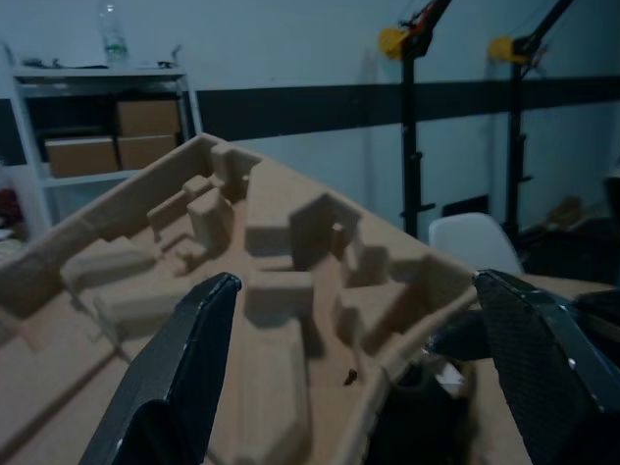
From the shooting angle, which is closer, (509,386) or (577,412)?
(577,412)

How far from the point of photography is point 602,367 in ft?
0.227

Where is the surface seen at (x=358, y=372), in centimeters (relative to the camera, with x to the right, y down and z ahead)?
(2.6, 7.4, 21.2)

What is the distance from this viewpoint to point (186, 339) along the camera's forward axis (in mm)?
77

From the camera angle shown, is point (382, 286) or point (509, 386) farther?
point (382, 286)

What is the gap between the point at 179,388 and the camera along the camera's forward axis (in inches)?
2.71

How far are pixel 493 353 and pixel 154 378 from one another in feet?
0.256

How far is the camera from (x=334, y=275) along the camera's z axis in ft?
0.861

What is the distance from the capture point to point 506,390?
0.296ft

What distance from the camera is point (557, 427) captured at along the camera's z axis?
0.072m

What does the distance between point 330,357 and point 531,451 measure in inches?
5.78

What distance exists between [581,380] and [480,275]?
0.136 feet

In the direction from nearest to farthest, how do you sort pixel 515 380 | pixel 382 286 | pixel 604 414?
pixel 604 414, pixel 515 380, pixel 382 286

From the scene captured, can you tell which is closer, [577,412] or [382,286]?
[577,412]

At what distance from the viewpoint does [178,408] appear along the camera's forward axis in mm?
68

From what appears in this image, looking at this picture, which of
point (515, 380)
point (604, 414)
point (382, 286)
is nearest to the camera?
point (604, 414)

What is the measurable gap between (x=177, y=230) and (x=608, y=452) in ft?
0.957

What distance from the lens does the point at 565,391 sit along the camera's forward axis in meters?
0.071

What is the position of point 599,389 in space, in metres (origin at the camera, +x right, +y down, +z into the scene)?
(0.048, 0.026, 0.065)

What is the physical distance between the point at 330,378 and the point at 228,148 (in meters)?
0.204

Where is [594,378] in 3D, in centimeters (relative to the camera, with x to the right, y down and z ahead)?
(4.8, 2.5, 6.7)

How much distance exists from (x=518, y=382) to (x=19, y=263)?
0.309 metres

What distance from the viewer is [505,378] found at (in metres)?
0.090
